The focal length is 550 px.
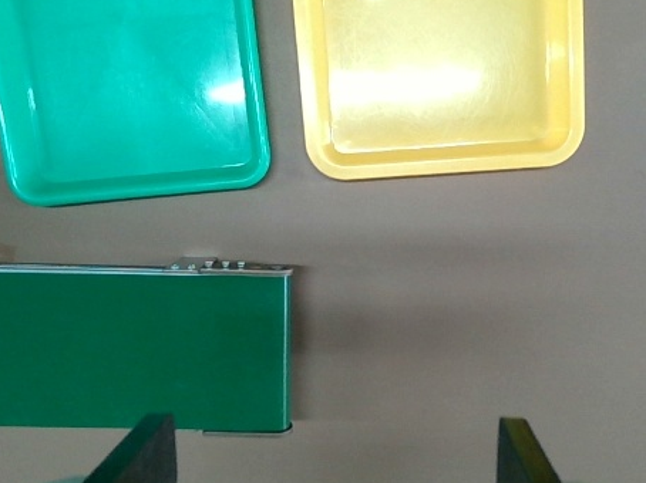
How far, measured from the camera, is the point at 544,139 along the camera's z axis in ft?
1.703

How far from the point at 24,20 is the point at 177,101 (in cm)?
16.2

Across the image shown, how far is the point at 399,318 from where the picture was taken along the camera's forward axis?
22.15 inches

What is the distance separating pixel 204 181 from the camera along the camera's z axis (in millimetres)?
543

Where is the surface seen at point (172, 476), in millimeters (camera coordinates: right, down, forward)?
(-40, 64, 154)

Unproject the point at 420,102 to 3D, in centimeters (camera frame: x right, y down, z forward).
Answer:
(9.5, -13.6, 52.8)

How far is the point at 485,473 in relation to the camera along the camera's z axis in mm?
581

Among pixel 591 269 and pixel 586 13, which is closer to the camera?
pixel 586 13

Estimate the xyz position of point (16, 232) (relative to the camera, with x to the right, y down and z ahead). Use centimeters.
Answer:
(-30.8, -1.0, 58.5)

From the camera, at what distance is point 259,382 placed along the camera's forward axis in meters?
0.518

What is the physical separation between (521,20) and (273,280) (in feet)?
1.114

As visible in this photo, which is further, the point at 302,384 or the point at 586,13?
the point at 302,384

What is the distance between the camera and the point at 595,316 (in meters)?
0.544

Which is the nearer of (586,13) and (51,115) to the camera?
(586,13)

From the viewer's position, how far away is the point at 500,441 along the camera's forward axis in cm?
14.0

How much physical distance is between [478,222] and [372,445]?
0.861ft

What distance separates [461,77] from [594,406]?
37.1 centimetres

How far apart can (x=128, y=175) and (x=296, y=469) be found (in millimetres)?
353

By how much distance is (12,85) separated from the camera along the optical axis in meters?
0.549

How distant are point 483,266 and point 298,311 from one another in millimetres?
194

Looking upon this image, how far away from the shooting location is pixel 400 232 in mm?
549
